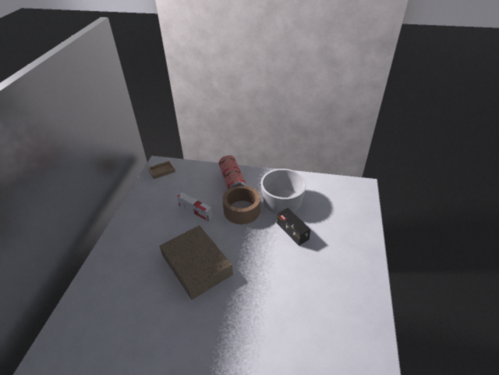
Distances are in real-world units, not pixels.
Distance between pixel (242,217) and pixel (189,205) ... 0.147 metres
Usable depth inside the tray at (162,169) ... 0.011 metres
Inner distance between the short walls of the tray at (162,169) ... 0.062 metres
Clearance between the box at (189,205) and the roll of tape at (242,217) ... 0.032 metres
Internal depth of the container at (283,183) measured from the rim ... 0.064 metres
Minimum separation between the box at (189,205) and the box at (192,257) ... 0.048 metres
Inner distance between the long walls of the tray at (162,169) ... 0.040 metres
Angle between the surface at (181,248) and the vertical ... 90°
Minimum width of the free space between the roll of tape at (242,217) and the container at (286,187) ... 0.010 metres
